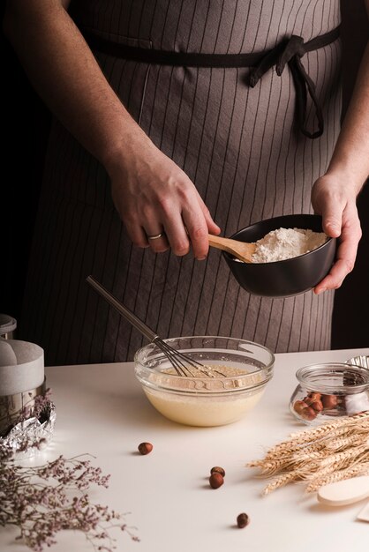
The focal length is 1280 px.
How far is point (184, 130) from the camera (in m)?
2.07
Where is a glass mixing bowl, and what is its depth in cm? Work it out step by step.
Position in the image: (203, 389)
Opposite edges: (141, 384), (272, 375)
Size in the image = √((272 - 141)² + (384 - 375)²) = 131 px
Physical size ≈ 17.4 cm
Distance = focal length · physical size / size in the image = 1280 · 17.4 / 131 = 170.0 cm
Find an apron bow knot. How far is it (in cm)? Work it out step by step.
Position in the image: (298, 77)
Opposite edges: (275, 46), (320, 135)
Size in the image = √((320 - 275)² + (135 - 46)²) = 100 px
Physical size ≈ 16.0 cm
Distance = focal length · physical size / size in the image = 1280 · 16.0 / 100 = 204.8 cm
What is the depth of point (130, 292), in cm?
210.8
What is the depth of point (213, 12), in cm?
202.8
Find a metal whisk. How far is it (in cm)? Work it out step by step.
Position in the image: (169, 352)
Opposite edges: (86, 279), (214, 376)
Size in the image = √((214 - 86)² + (376 - 279)²) = 161 px
Physical size ≈ 22.5 cm
Distance = focal length · physical size / size in the image = 1280 · 22.5 / 161 = 178.9 cm
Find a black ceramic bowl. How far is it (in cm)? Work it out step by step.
Position in the image: (287, 268)
Opposite edges: (233, 273), (335, 245)
Size in the image = √((335 - 233)² + (273 - 245)²) = 106 px
Physical size ≈ 14.4 cm
Distance = focal length · physical size / size in the image = 1280 · 14.4 / 106 = 173.9 cm
